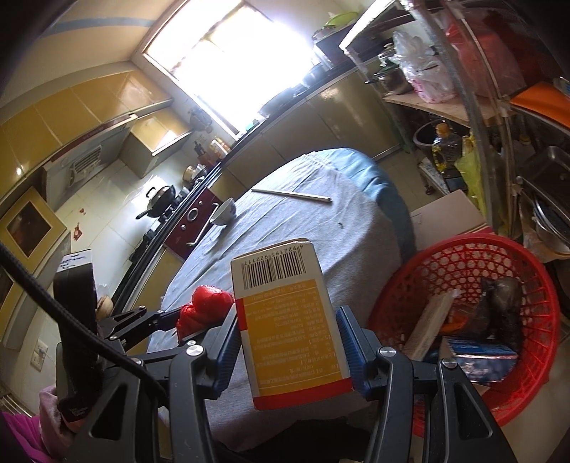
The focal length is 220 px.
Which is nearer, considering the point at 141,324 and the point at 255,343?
the point at 255,343

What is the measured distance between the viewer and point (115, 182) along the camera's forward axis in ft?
4.40

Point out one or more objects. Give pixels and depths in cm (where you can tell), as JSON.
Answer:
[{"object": "round red plastic basket", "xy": [527, 360]}, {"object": "flat pale box", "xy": [429, 322], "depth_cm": 22.8}, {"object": "barcode", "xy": [273, 271], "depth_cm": 10.7}, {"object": "small blue box", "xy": [479, 356]}]

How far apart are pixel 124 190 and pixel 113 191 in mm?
103

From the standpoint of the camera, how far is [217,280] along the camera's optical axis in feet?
1.69

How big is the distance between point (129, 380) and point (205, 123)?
7.972ft

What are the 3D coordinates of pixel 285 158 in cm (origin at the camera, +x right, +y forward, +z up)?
(-2.1, 158.1, 71.0)

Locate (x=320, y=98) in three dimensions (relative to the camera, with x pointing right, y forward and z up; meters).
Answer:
(0.225, 1.240, 1.054)

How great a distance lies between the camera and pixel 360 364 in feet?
0.24

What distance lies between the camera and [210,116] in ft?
6.07

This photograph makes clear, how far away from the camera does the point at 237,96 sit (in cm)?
177.6

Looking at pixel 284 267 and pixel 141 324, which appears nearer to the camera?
pixel 284 267

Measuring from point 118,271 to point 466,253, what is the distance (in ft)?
5.59

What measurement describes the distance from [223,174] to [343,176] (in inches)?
58.59

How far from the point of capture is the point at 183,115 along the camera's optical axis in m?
1.83

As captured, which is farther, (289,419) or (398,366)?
(289,419)

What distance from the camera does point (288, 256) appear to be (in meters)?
0.11

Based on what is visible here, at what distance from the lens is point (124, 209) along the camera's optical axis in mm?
1353
